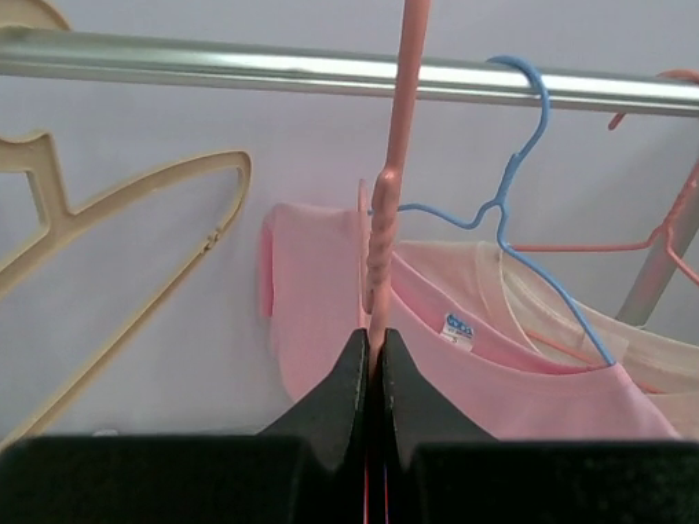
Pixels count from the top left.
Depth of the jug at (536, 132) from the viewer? not in frame
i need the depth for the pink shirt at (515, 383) 34 cm
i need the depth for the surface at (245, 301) 62 cm
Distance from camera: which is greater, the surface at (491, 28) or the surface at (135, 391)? the surface at (135, 391)
